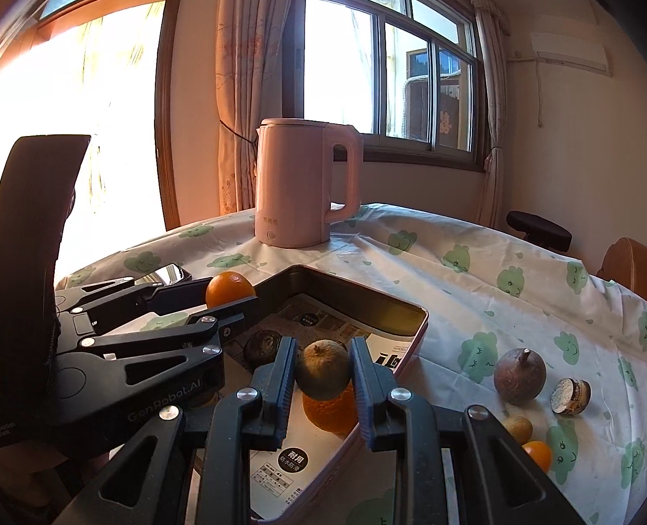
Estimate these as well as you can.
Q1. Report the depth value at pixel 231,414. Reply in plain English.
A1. In camera coordinates, pixel 231,414 has a depth of 6.4 cm.

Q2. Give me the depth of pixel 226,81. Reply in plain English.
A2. The distance between the lens and pixel 226,81 is 76.2 cm.

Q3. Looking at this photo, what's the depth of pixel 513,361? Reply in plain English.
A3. The camera sees pixel 513,361 at a depth of 15.3 cm.

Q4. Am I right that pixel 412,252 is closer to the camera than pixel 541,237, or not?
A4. yep

